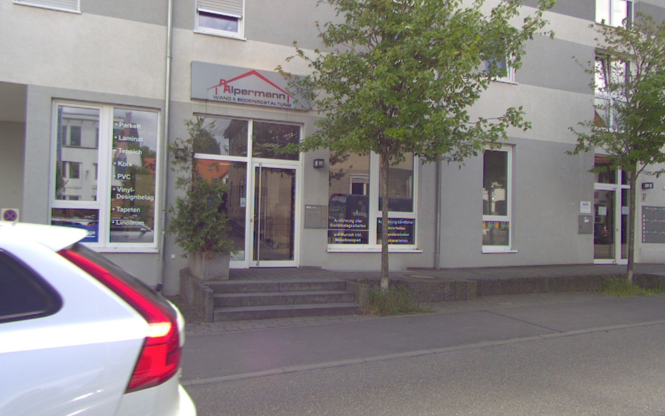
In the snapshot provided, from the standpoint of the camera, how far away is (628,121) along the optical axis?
1096 centimetres

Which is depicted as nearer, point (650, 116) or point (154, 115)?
point (154, 115)

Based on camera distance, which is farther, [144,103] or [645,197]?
[645,197]

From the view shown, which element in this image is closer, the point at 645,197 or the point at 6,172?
the point at 6,172

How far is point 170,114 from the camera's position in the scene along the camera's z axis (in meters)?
9.01

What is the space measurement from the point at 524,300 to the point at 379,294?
307 centimetres

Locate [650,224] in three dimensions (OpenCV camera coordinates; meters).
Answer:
(9.26, 0.46, 15.30)

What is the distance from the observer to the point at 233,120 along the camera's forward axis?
10.2m

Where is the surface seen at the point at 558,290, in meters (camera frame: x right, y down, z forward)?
(4.80, 1.69, 10.96)

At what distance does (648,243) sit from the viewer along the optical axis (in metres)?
15.3

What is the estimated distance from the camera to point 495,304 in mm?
8932

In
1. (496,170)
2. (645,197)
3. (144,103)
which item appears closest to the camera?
(144,103)

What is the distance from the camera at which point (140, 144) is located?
8.88m

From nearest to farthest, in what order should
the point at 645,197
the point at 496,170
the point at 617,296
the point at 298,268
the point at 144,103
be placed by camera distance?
the point at 144,103
the point at 298,268
the point at 617,296
the point at 496,170
the point at 645,197

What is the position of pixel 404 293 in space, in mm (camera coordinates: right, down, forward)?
(1261, 1483, 8875)

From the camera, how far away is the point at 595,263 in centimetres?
1368

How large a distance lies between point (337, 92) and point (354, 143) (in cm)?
91

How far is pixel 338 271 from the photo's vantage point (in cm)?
938

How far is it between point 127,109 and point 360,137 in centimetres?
450

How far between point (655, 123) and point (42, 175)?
1205cm

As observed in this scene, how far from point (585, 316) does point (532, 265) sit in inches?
166

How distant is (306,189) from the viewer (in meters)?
10.3

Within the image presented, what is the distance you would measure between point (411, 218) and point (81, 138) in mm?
7376
